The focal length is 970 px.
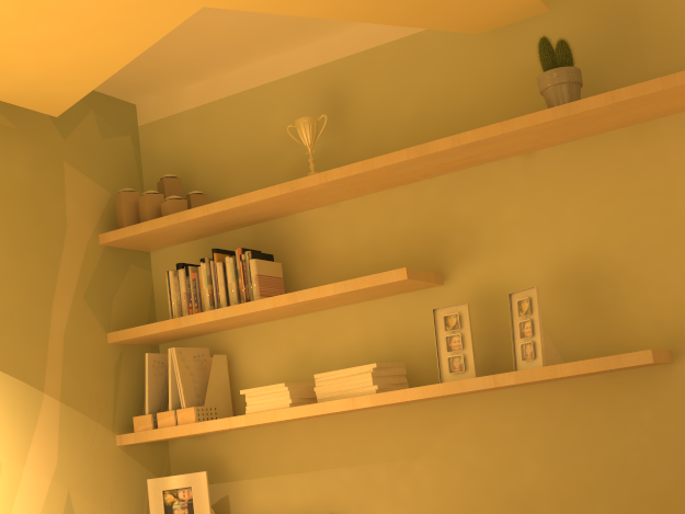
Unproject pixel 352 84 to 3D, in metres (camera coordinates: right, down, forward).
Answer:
(0.04, -0.67, 3.78)

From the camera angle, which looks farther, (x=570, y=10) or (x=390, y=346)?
(x=390, y=346)

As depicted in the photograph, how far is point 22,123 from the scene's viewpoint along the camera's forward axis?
373 centimetres

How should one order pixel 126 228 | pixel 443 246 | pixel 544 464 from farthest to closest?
pixel 126 228, pixel 443 246, pixel 544 464

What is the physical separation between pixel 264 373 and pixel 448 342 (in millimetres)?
887

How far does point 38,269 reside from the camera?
144 inches

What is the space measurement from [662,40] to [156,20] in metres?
1.64

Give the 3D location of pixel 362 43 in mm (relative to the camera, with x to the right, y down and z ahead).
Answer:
(78, -830, 3778)

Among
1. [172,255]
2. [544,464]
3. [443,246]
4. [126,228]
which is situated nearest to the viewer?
[544,464]

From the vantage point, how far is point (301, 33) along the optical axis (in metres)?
3.79

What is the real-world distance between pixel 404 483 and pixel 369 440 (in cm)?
21

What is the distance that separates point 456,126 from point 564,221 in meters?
0.55

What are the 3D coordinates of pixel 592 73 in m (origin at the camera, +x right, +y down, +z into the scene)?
(0.86, -0.63, 3.30)

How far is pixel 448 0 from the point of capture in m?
3.07

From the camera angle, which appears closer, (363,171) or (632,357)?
(632,357)

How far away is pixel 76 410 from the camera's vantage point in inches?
144

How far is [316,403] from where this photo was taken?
3.38 metres

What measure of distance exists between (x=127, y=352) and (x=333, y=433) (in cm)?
92

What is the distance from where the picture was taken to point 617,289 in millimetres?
3186

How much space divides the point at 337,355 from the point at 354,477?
457 millimetres

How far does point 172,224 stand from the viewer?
3772 millimetres

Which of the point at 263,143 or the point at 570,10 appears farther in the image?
the point at 263,143

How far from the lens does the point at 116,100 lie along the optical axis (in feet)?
13.9
